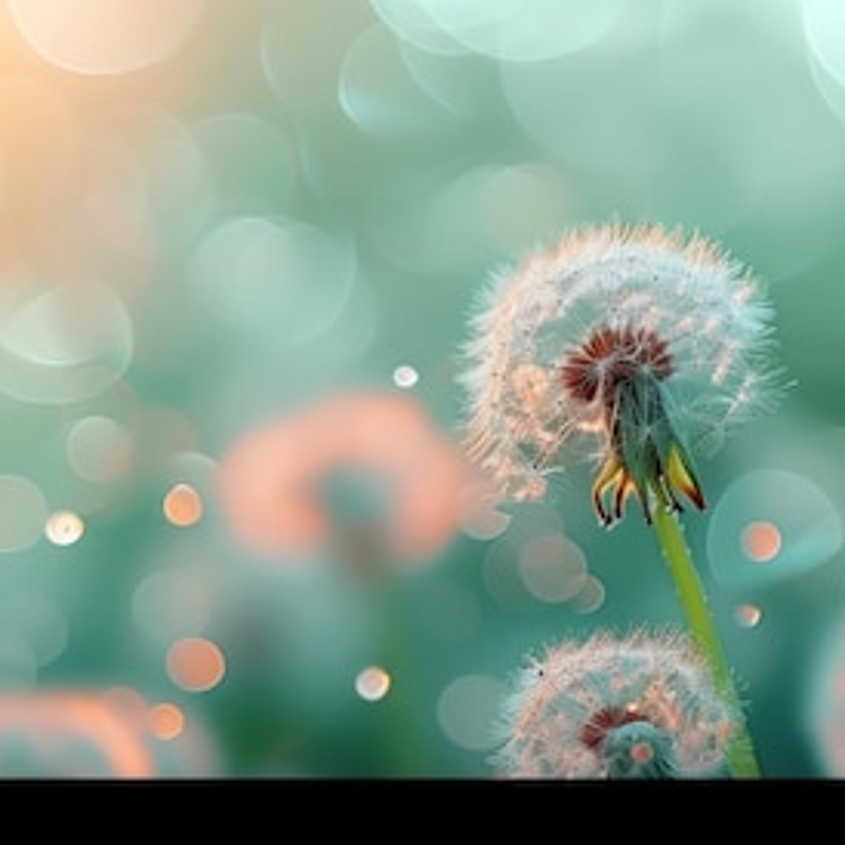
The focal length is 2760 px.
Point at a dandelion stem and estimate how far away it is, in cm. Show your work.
Position in the image: (701, 624)
Edge pixels: (655, 479), (750, 778)
Size in pixels = sqrt((750 - 655)^2 + (778 - 479)^2) = 314 px
Real size: about 3.8 cm
Distance = focal length * real size / size in pixels = 2760 * 3.8 / 314 = 33.4 cm
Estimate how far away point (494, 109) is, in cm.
37.1
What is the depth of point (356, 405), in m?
0.366
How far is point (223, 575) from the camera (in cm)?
36.1
